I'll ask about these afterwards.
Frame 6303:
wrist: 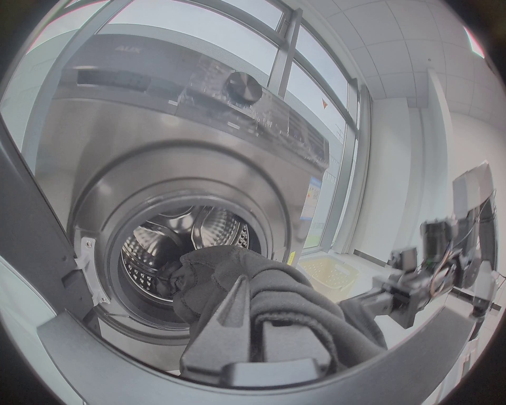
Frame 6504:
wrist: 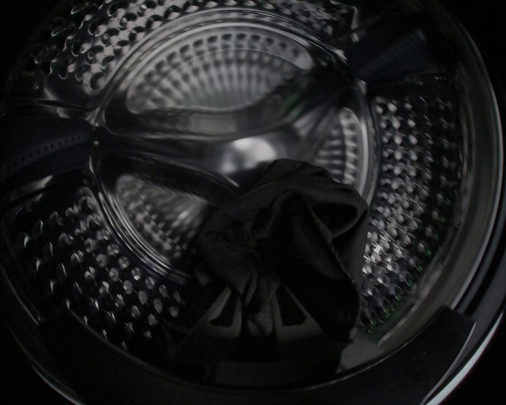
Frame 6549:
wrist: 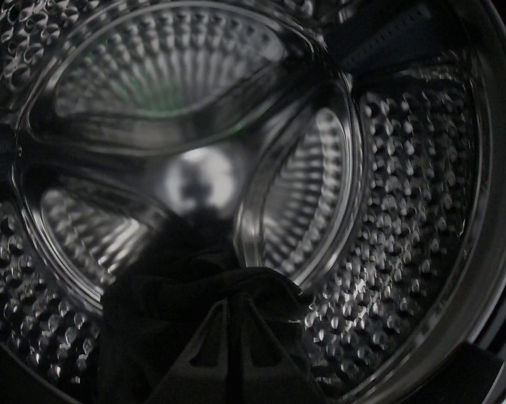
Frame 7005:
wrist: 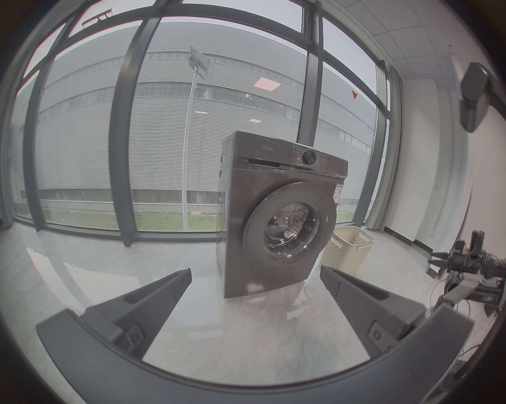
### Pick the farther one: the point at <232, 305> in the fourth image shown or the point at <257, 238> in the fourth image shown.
point at <232, 305> in the fourth image shown

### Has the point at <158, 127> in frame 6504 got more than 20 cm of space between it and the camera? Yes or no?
No

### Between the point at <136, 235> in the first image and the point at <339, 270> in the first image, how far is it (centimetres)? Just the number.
104.4

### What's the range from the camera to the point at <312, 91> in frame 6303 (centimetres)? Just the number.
112.8

